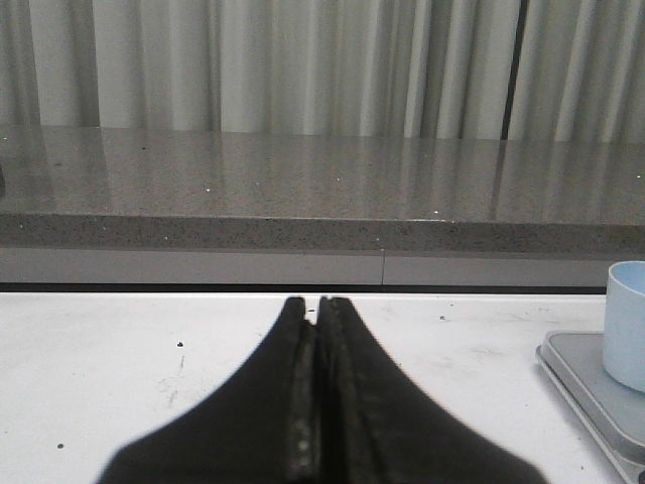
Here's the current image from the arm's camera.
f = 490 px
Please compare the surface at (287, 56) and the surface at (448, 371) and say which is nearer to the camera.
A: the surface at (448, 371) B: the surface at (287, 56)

A

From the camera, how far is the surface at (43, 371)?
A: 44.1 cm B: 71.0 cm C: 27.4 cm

A

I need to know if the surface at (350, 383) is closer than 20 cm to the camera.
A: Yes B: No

A

